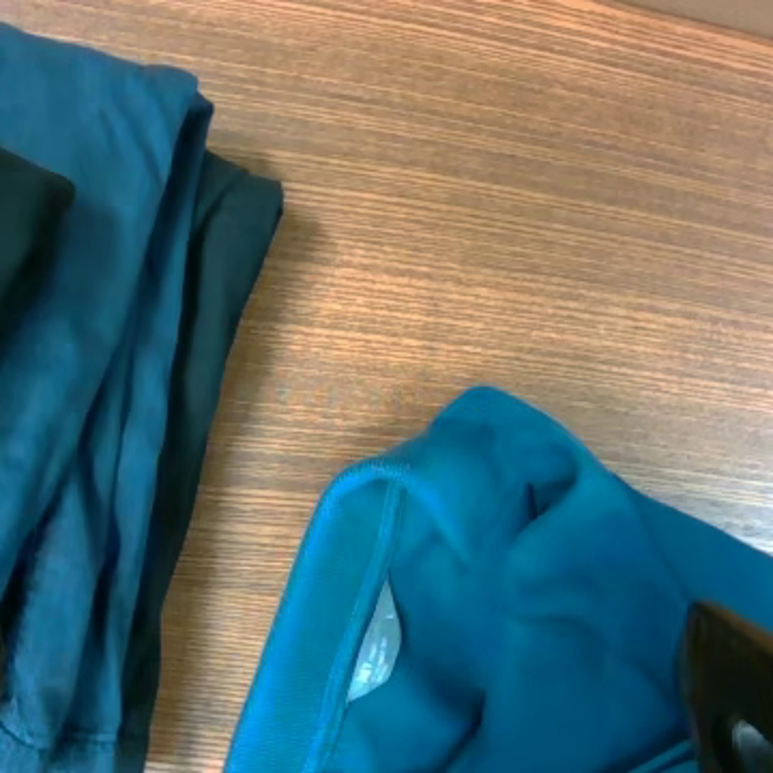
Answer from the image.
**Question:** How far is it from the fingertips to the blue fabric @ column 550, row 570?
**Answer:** ~0.192 m

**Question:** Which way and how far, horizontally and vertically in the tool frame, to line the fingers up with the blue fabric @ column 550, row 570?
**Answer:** right 0.079 m; down 0.107 m

